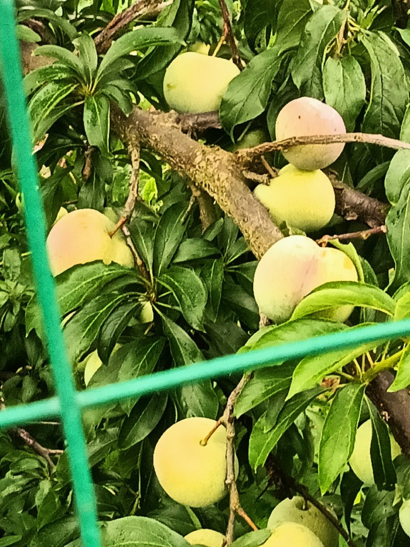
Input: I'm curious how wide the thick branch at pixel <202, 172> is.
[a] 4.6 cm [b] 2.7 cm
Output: b
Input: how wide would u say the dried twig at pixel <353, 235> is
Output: 0.4 cm.
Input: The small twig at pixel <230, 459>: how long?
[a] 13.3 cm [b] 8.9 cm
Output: b
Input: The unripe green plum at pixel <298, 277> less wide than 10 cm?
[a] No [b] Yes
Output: b
